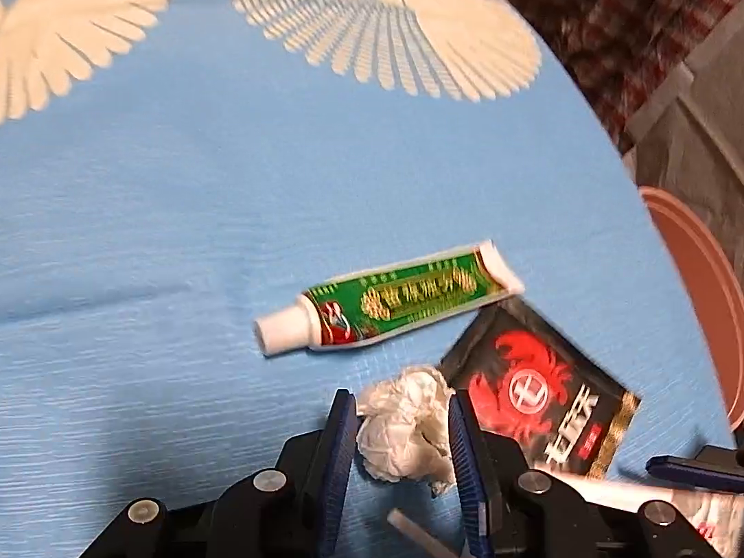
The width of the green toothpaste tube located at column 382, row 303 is 2.6 centimeters.
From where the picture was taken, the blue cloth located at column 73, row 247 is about 12.0 centimeters away.
